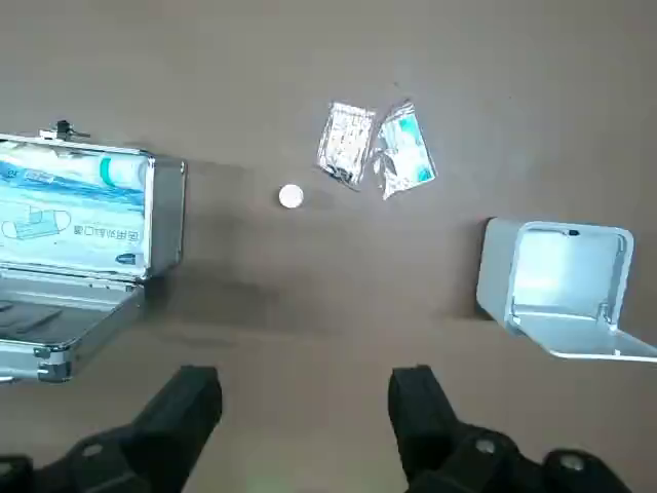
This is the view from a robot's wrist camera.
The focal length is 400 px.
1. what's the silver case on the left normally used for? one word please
storage
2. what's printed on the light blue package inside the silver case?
it has a line drawing that looks like a face mask, with chinese writing next to it.
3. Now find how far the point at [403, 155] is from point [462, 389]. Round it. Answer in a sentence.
The straight-line distance between point [462, 389] and the point at [403, 155] is 15 inches.
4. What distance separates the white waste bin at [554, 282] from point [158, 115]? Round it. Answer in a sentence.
Between the white waste bin at [554, 282] and point [158, 115], the distance is 25 inches.
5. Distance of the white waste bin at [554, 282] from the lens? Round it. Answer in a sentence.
From the look of it, the white waste bin at [554, 282] is 24 inches from the camera.
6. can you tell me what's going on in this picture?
two black gripper arms reach over a brownish surface with an open silver case of packaged supplies on the left, two clear packets and a small white round object in the middle, and an open pale container on the right.
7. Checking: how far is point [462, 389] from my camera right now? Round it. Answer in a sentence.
The distance between the lens and point [462, 389] is 25 inches.
